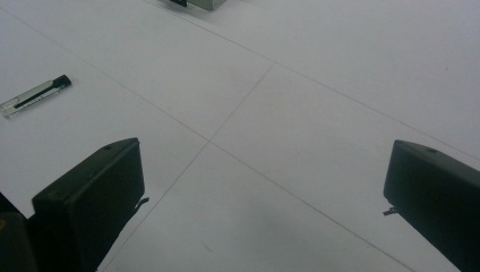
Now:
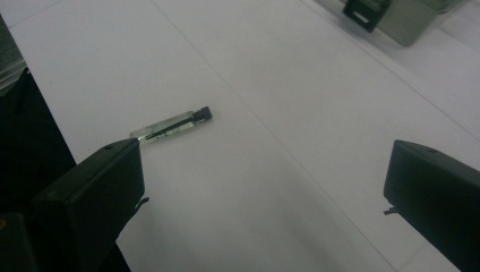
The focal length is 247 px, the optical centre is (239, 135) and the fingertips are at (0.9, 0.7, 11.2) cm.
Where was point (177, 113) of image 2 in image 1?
[39, 84]
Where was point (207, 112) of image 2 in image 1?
[65, 79]
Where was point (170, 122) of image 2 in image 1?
[33, 91]
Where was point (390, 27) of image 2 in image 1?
[195, 0]
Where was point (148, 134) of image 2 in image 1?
[15, 103]
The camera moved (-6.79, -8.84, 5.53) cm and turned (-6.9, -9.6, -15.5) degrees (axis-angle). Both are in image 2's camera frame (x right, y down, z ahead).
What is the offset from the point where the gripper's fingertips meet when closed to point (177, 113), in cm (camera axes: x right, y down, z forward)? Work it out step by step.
Same point in image 1: (39, 84)
Lens distortion: small
With the camera's turn undone = (39, 84) rotated by (6.9, 9.6, 15.5) degrees = (115, 16)
Disparity in y = 16 - 113 = -97 px
Pixels from centre = 16 - 135 = -119 px
Depth = (focal length * move down - pixels from centre * move ahead) / disparity = (247 * (-8.84) - (-119) * 5.53) / (-97) = (-2183.48 - (-658.07)) / (-97) = -1525.41 / (-97) = 15.7 cm
Right of the camera = (x - centre x) * depth / focal length = (177 - 239) * 15.7 / 247 = -3.9 cm
Down from the camera = (y - centre y) * depth / focal length = (113 - 135) * 15.7 / 247 = -1.4 cm
From the fingertips = (right, down, depth) - fingertips = (-3.9, -1.4, 15.7) - (0.9, 0.7, 11.2) = (-4.8, -2.1, 4.5) cm
If I closed now, would that point be between the fingertips? no
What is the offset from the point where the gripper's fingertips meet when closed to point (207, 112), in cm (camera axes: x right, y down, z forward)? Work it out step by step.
Same point in image 1: (65, 79)
Lens distortion: small
With the camera's turn undone = (65, 79) rotated by (6.9, 9.6, 15.5) degrees = (138, 16)
Disparity in y = 16 - 112 = -96 px
Pixels from centre = 16 - 135 = -119 px
Depth = (focal length * move down - pixels from centre * move ahead) / disparity = (247 * (-8.84) - (-119) * 5.53) / (-96) = (-2183.48 - (-658.07)) / (-96) = -1525.41 / (-96) = 15.9 cm
Right of the camera = (x - centre x) * depth / focal length = (207 - 239) * 15.9 / 247 = -2.1 cm
Down from the camera = (y - centre y) * depth / focal length = (112 - 135) * 15.9 / 247 = -1.5 cm
From the fingertips = (right, down, depth) - fingertips = (-2.1, -1.5, 15.9) - (0.9, 0.7, 11.2) = (-3.0, -2.2, 4.7) cm
If I closed now, would that point be between the fingertips? no
